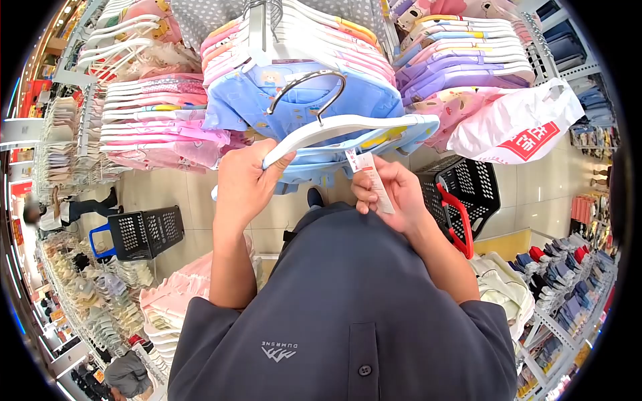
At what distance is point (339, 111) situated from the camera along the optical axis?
1.460ft

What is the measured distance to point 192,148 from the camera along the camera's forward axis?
1.617ft

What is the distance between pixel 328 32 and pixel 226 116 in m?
0.354

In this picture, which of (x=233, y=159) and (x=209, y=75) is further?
(x=209, y=75)

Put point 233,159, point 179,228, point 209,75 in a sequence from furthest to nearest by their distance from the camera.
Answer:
1. point 179,228
2. point 209,75
3. point 233,159

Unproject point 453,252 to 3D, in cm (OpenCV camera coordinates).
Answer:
(23.5, 9.0, 27.6)

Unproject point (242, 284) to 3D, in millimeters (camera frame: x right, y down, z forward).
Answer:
(-108, 134, 288)

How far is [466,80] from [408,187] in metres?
0.302

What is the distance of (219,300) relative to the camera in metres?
0.284

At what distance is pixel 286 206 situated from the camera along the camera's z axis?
4.563 ft

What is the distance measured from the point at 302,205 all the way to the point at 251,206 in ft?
3.699

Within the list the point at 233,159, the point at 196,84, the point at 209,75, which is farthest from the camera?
the point at 196,84

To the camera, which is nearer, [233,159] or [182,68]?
[233,159]

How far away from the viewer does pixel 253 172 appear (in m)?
0.226

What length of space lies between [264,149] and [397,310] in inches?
9.18

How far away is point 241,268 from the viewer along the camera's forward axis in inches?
10.97

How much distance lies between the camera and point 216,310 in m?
0.273

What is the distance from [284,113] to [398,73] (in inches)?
12.94

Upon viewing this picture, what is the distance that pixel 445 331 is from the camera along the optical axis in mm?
146

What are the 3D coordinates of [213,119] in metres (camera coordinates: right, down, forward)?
(-0.275, -0.223, 0.500)

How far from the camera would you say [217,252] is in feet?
0.861

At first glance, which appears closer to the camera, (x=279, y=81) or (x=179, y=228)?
(x=279, y=81)

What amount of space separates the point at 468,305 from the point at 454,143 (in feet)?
1.297
